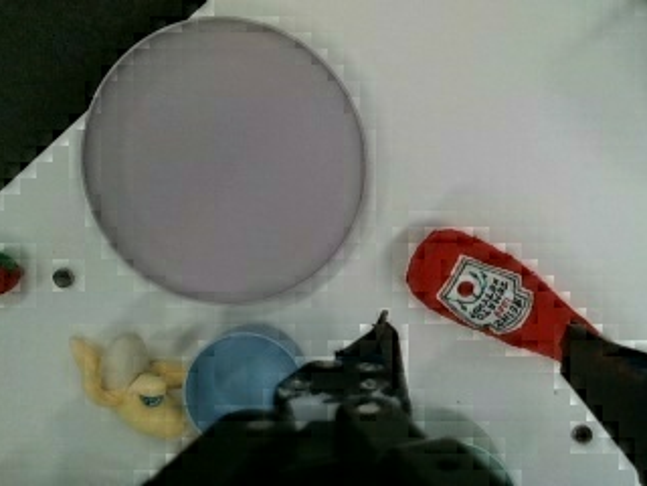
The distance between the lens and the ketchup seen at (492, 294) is 54.7 cm.
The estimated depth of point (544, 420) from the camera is 57.5 cm.
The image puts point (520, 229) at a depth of 57.6 cm.
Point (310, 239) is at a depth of 58.3 cm.
